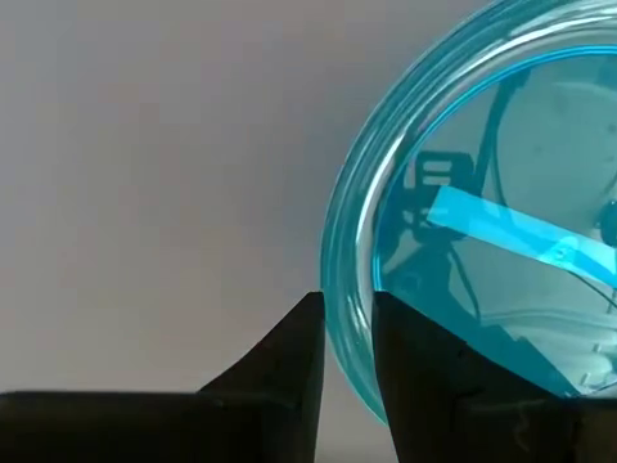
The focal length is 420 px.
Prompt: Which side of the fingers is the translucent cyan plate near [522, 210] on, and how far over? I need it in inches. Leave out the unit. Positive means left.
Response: -2.3

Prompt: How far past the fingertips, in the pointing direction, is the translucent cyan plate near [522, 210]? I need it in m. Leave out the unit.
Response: 0.029

